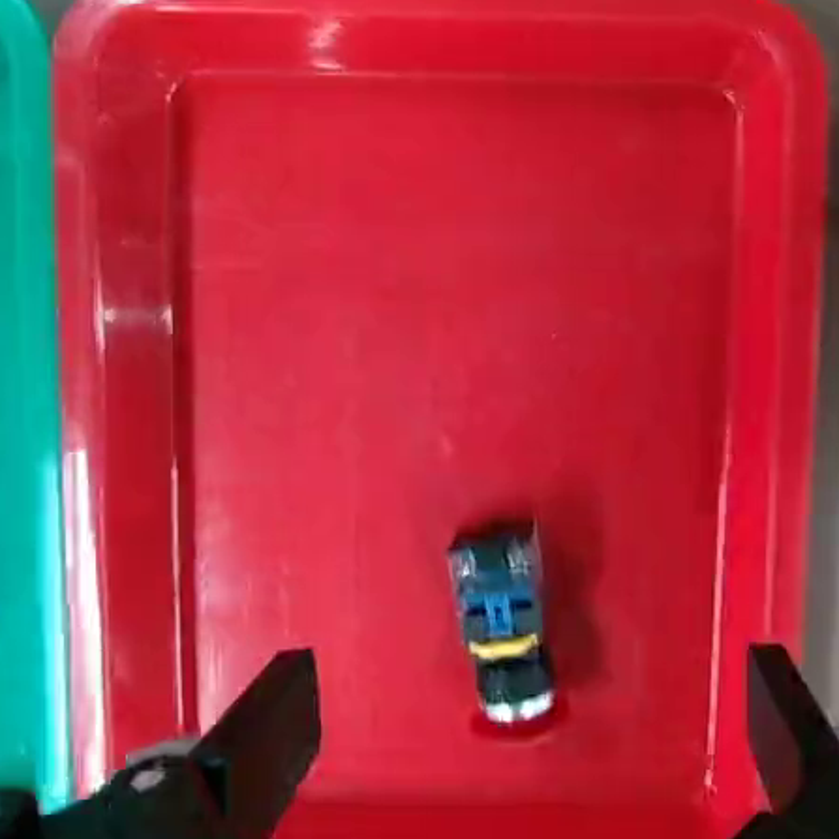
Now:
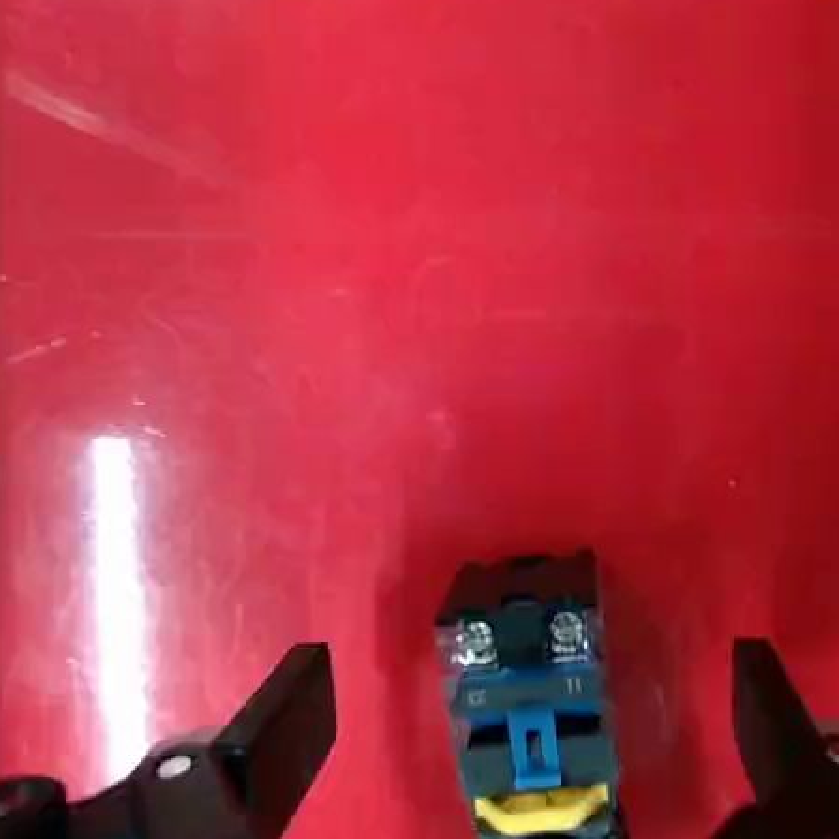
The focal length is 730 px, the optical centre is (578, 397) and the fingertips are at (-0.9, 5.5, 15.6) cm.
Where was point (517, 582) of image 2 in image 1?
[488, 535]
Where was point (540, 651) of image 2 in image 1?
[501, 567]
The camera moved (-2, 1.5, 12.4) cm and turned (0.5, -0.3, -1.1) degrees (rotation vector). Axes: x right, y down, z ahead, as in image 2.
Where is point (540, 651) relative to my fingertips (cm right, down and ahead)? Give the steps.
Match in image 1: (501, 567)
Lens distortion: small
Without the rotation = (501, 567) rotated by (-0.5, 0.3, 1.1) degrees = (501, 572)
Parallax in y = 572 - 651 = -79 px
Pixels from centre = 572 - 397 = 175 px
Depth = (focal length × move down - pixels from centre × move ahead) / parallax = (730 × 1.5 - 175 × 12.4) / (-79) = (1095 - 2170) / (-79) = -1075 / (-79) = 13.6 cm
Right of the camera = (x - centre x) × depth / focal length = (540 - 578) × 13.6 / 730 = -0.7 cm
Down from the camera = (y - centre y) × depth / focal length = (651 - 397) × 13.6 / 730 = 4.7 cm
From the fingertips = (right, down, depth) - fingertips = (-0.7, 4.7, 13.6) - (-0.9, 5.5, 15.6) = (0.2, -0.8, -2.0) cm
Between the fingers? yes
